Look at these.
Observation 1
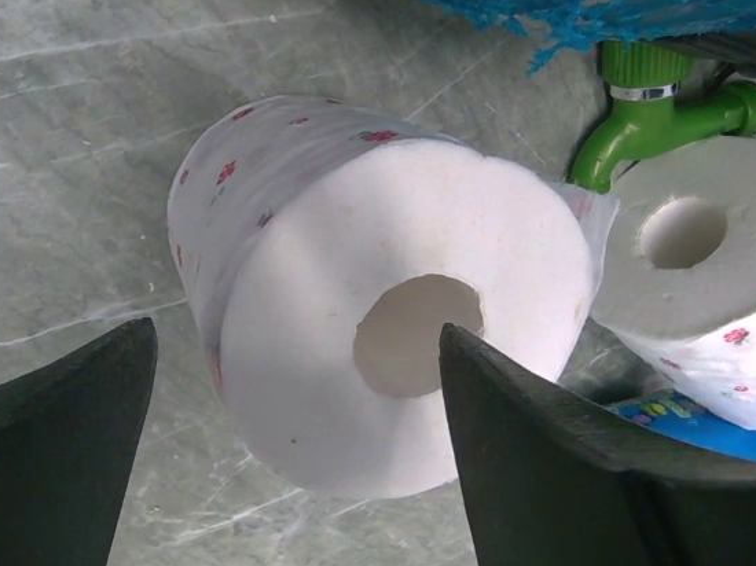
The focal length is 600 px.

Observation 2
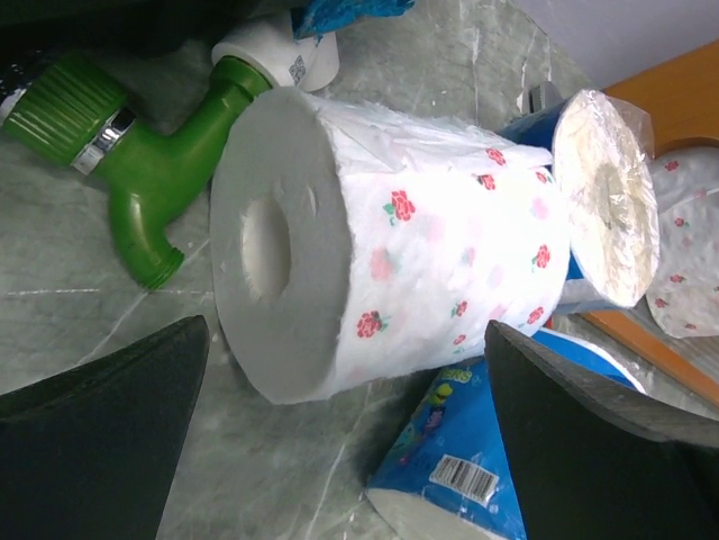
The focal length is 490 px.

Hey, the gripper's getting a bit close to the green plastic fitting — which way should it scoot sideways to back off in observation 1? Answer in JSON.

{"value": "left"}

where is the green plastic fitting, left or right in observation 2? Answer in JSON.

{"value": "left"}

